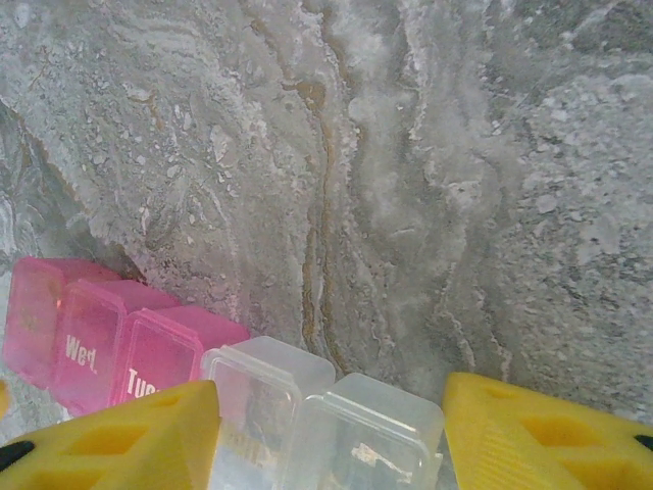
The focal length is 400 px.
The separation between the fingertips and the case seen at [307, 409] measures 1.0 cm.
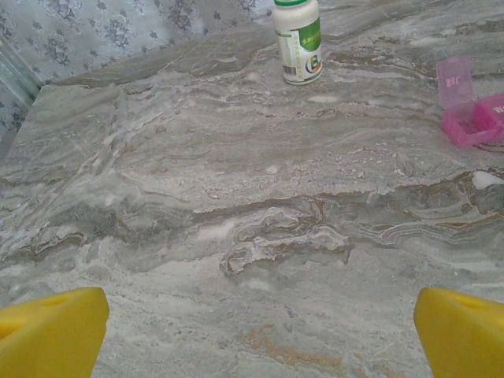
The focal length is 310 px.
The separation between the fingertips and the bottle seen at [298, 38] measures 31.2 cm.
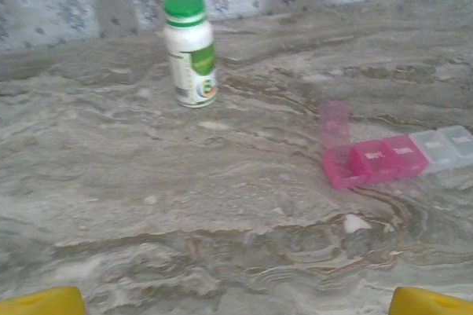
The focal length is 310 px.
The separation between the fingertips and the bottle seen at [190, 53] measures 27.9 cm.
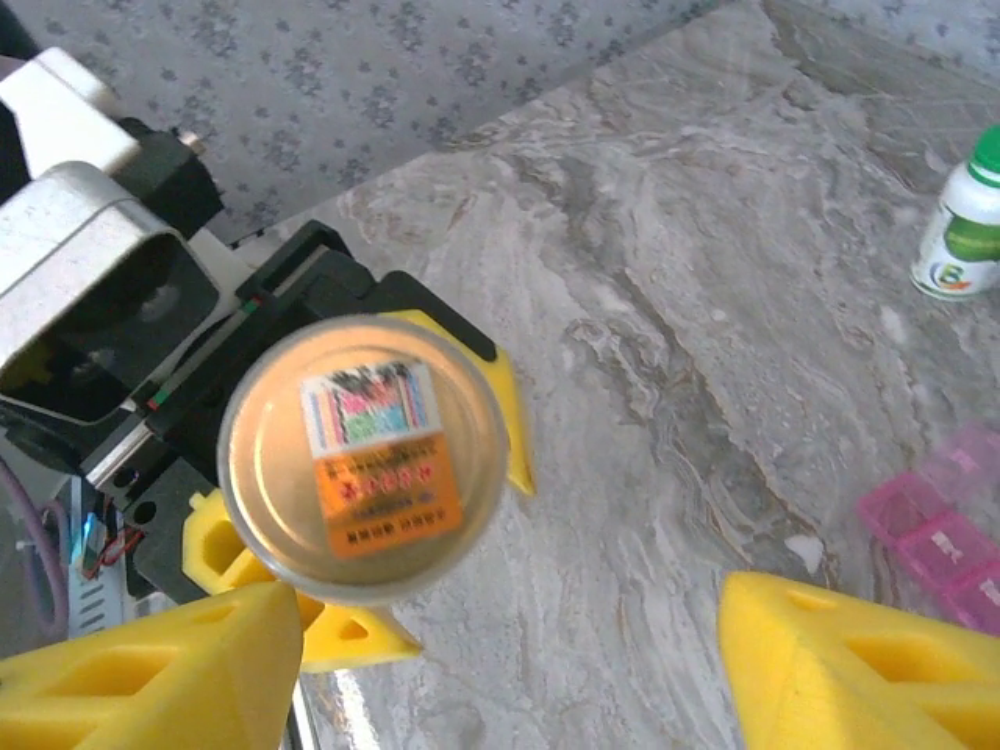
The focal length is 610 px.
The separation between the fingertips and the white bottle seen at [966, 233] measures 41.7 cm.
